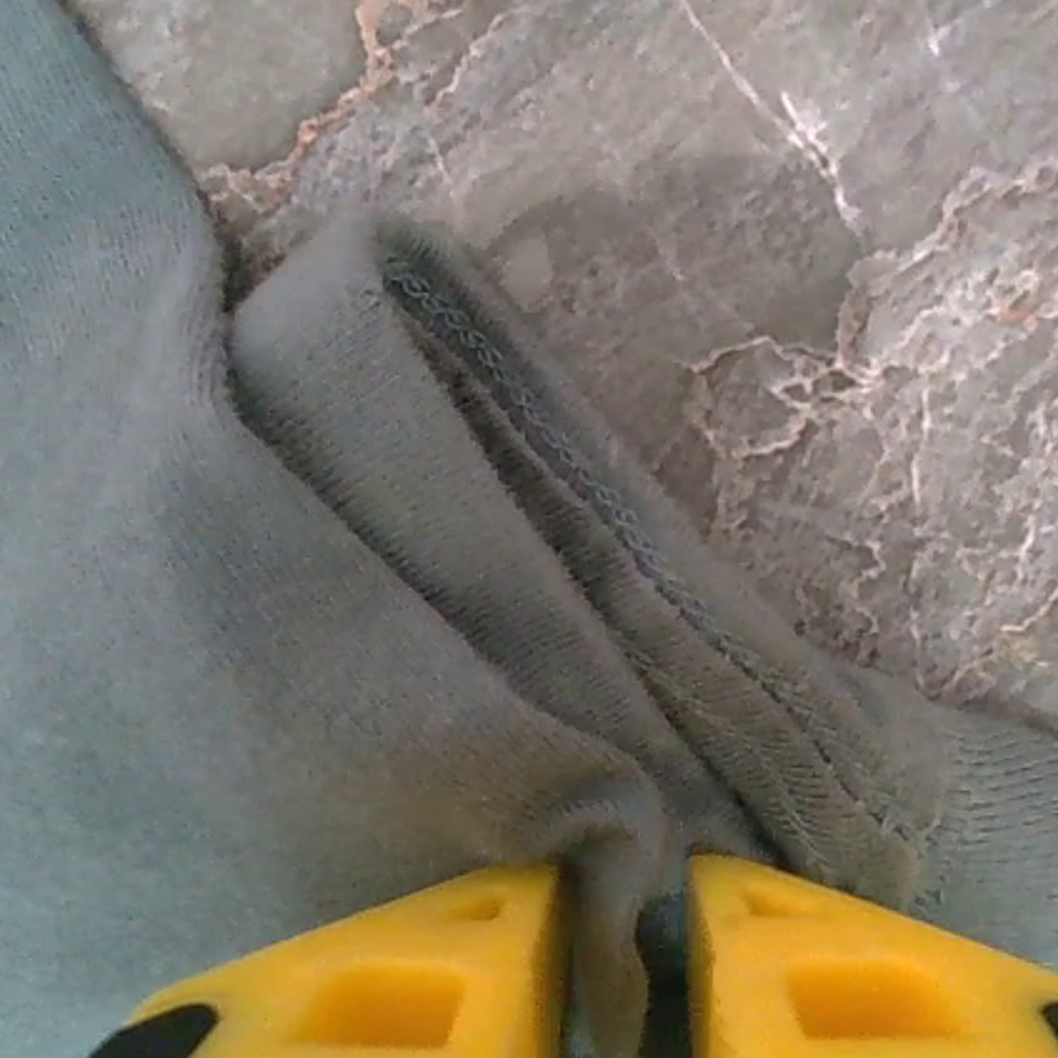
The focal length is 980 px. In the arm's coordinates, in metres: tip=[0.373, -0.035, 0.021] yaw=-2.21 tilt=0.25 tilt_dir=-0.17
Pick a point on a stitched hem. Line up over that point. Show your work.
Stitched hem: pixel (619, 526)
Spot straight below the gripper: (626, 899)
Error right in the picture ≈ -0.001 m
Error up in the picture ≈ 0.037 m
Picture right, in the arm's axes = (cos(yaw), sin(yaw)) = (cos(-2.21), sin(-2.21)) = (-0.597, -0.803)
Picture up, in the arm's axes = (-sin(yaw), cos(yaw)) = (0.803, -0.597)
Move = error right * picture right + error up * picture up = -0.001 * (-0.597, -0.803) + 0.037 * (0.803, -0.597) = (0.030, -0.021) m
Target = tip + move = (0.373, -0.035) + (0.030, -0.021) = (0.403, -0.056) m
Distance to move = sqrt(0.030^2 + (-0.021)^2) = 0.037 m
Lined up already (within 0.02 m)? 0.037 >= 0.02, so no
